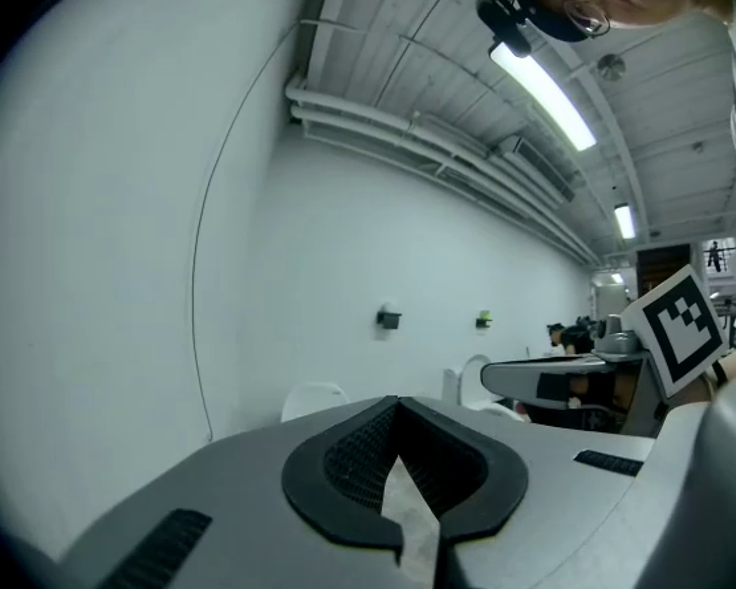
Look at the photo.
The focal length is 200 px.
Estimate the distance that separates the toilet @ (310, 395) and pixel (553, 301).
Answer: 12 feet.
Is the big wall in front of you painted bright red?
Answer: No, it's white.
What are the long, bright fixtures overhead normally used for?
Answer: Lighting the room
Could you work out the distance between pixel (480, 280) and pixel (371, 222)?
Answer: 4 feet.
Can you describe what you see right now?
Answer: A grey gripper with black-rimmed jaws fills the foreground of a white-walled room with exposed ceiling pipes, white toilet-like fixtures along the wall, and another device bearing a black-and-white square marker on the right.
